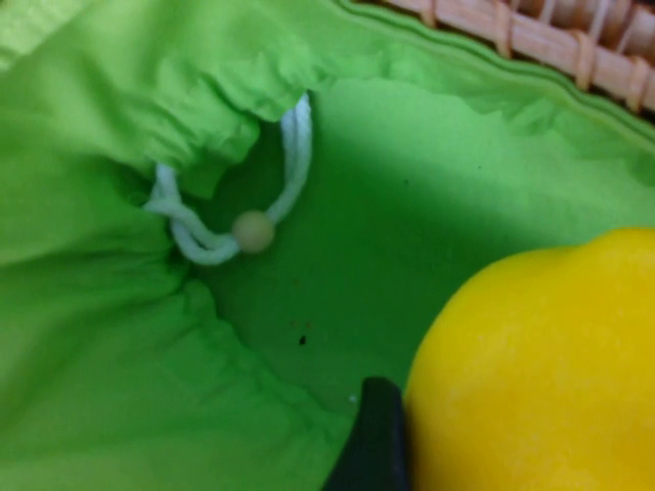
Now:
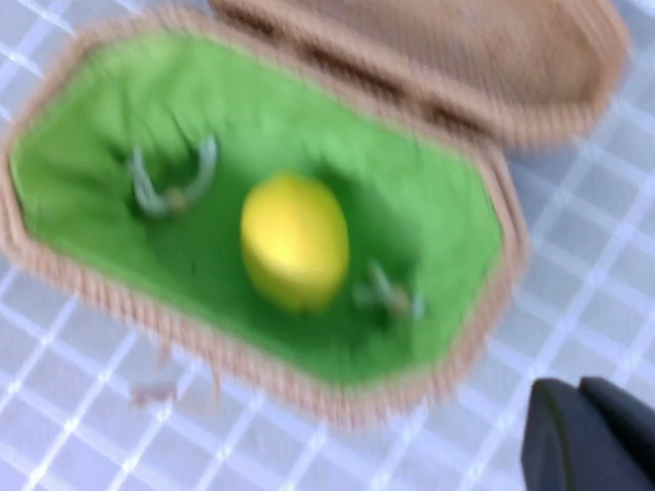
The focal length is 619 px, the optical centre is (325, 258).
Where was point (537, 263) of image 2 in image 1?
out of view
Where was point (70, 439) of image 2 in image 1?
out of view
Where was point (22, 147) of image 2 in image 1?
out of view
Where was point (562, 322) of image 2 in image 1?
out of view
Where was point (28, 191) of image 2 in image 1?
out of view
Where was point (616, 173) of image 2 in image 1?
out of view
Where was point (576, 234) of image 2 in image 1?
out of view
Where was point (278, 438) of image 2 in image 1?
out of view
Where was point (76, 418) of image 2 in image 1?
out of view
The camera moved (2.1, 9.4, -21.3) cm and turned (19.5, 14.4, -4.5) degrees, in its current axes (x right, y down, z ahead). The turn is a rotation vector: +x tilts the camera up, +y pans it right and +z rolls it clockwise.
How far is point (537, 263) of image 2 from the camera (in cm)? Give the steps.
In image 1: out of view, so can't triangulate
Depth ≈ 42.8 cm
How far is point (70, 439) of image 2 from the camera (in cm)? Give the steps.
In image 1: out of view, so can't triangulate
Depth ≈ 41.0 cm
